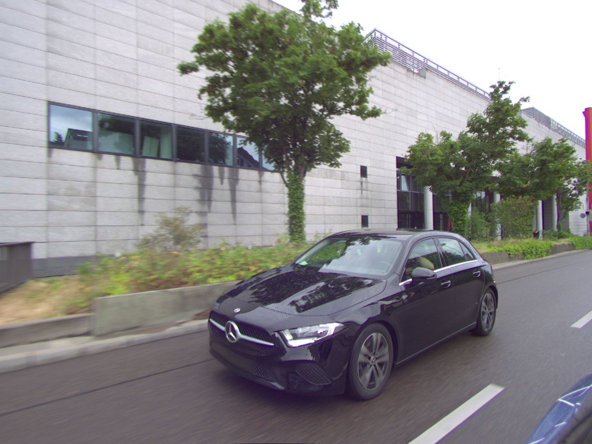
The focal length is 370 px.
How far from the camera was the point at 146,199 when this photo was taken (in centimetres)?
1393

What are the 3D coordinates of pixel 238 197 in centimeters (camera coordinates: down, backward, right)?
(-111, -1689, -269)

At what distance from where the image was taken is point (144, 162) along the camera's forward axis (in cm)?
1390

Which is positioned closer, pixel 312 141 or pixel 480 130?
pixel 312 141

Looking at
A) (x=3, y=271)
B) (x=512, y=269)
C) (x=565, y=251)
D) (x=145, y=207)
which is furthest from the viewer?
(x=565, y=251)

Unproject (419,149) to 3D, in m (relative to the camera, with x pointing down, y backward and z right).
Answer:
(-3.84, -20.51, 6.77)

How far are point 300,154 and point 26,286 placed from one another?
8.36 metres

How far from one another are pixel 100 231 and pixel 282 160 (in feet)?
22.8

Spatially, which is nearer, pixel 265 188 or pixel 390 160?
pixel 265 188

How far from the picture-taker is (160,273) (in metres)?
5.26

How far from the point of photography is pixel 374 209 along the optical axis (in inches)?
945

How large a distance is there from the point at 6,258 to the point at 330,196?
16409 mm

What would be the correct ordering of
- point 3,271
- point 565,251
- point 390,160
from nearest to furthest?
point 3,271 → point 565,251 → point 390,160

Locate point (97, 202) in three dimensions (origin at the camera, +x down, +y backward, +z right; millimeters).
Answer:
(-687, -12738, -7078)

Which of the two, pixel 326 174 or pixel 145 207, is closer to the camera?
pixel 145 207

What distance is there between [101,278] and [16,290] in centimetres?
266

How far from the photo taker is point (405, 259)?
4009 mm

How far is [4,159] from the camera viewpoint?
10.9 metres

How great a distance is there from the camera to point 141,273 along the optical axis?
5.25m

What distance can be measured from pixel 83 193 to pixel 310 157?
7998 mm

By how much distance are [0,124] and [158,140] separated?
18.5ft

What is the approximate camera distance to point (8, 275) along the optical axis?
6.92 meters

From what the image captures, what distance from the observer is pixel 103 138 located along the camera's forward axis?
1377 cm
